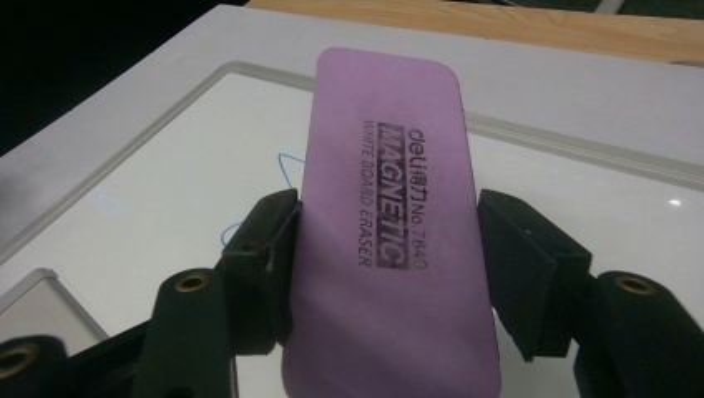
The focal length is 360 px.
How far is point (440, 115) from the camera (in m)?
0.12
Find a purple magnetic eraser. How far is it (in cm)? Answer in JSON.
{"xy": [394, 335], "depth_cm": 8.1}
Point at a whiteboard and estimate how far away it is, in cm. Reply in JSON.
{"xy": [150, 223], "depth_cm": 26.6}
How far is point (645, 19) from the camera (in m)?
0.33
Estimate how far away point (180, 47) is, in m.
0.46
